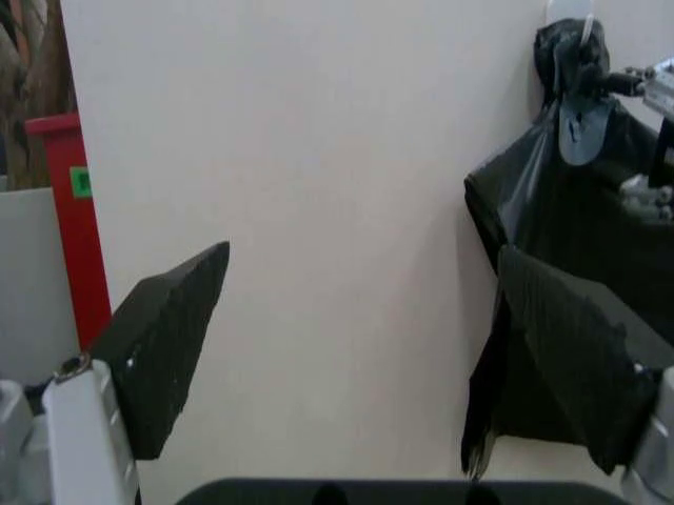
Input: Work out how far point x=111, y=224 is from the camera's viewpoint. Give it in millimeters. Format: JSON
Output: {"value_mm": 448}
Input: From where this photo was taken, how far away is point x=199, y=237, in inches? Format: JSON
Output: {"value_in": 17.8}
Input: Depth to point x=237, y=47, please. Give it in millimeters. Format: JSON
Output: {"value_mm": 407}
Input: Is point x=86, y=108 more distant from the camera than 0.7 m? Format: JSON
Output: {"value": false}
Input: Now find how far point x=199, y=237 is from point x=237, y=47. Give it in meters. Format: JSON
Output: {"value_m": 0.185}
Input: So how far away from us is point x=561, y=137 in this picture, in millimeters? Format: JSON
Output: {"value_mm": 392}
